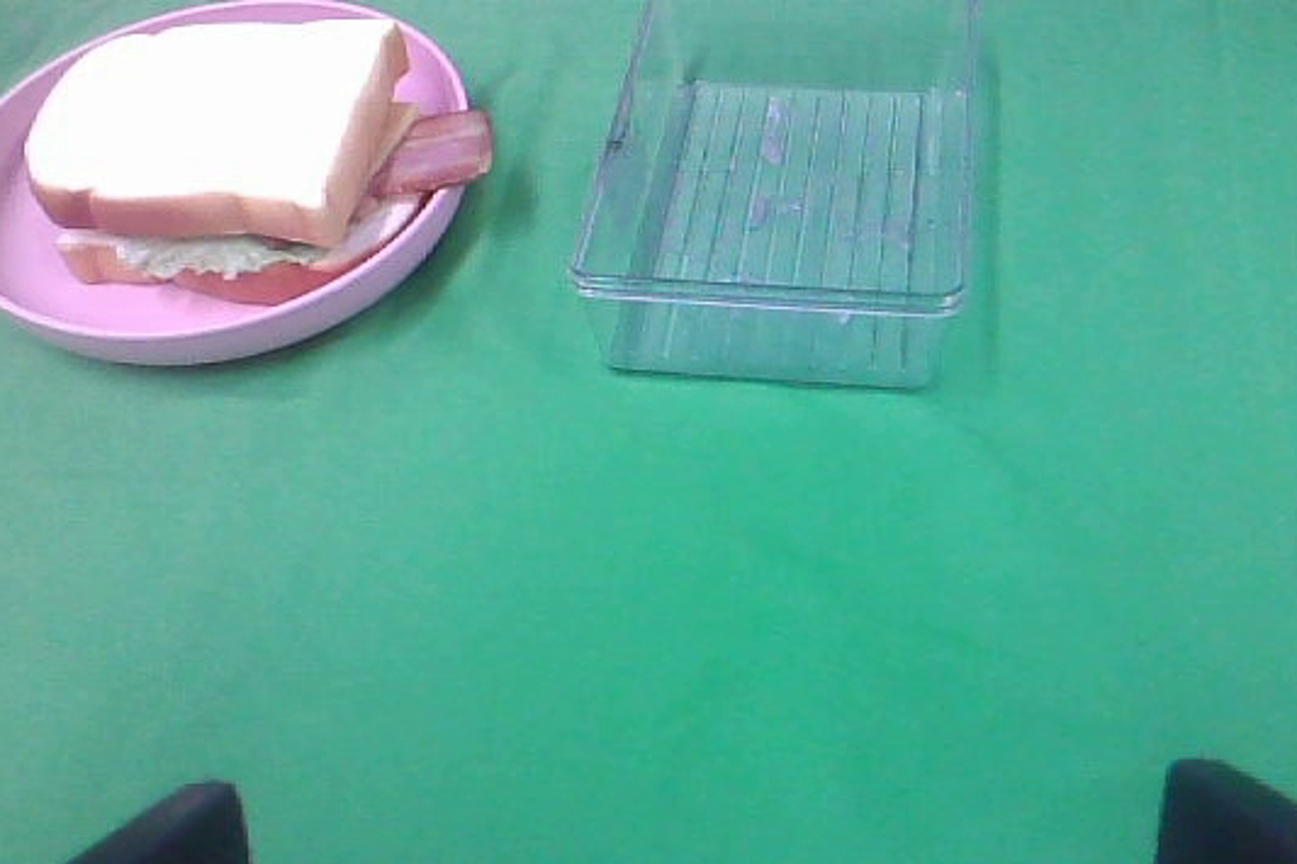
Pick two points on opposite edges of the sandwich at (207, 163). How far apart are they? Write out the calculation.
Real size ≈ 16.6 cm
Edges: (28, 168), (490, 156)
Size in the image = √((490 - 28)² + (168 - 156)²) = 462 px
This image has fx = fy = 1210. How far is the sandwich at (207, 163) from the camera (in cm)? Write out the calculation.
Depth = focal length × real size / size in the image = 1210 × 16.6 / 462 = 43.5 cm
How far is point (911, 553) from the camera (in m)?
0.379
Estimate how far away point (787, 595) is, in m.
0.373
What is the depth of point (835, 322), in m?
0.396
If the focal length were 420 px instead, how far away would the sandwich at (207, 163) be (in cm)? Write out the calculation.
Depth = focal length × real size / size in the image = 420 × 16.6 / 462 = 15.1 cm
